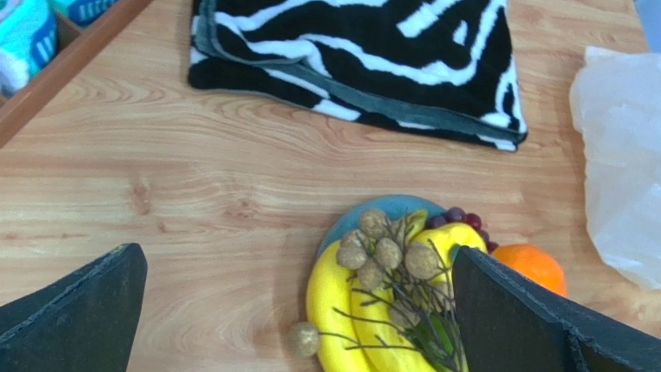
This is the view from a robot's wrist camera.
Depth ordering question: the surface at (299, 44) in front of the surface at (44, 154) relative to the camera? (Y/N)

N.

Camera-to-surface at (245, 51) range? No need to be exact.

Approx. 51cm.

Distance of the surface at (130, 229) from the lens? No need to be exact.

Approx. 45cm.

